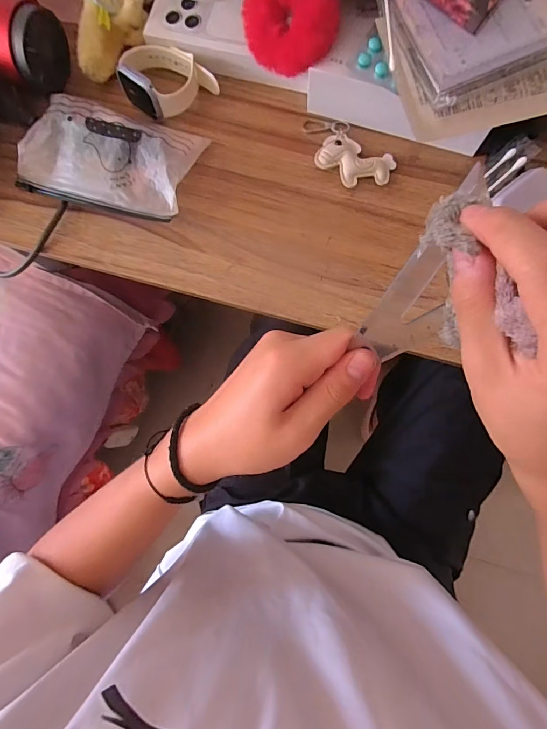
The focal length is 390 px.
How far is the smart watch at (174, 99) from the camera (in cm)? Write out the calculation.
Edge pixels: (120, 82), (218, 82)
Physical size ≈ 9.2 cm
Apparent size = 218 - 120 = 98 px
Depth = focal length * physical size / apparent size = 390 * 9.2 / 98 = 36.6 cm
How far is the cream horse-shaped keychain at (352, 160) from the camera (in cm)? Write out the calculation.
Edge pixels: (303, 125), (388, 183)
Physical size ≈ 9.6 cm
Apparent size = sqrt((388 - 303)^2 + (183 - 125)^2) = 103 px
Depth = focal length * physical size / apparent size = 390 * 9.6 / 103 = 36.3 cm
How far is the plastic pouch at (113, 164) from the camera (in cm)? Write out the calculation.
Edge pixels: (17, 146), (177, 198)
Physical size ≈ 15.9 cm
Apparent size = sqrt((177 - 17)^2 + (198 - 146)^2) = 168 px
Depth = focal length * physical size / apparent size = 390 * 15.9 / 168 = 36.9 cm
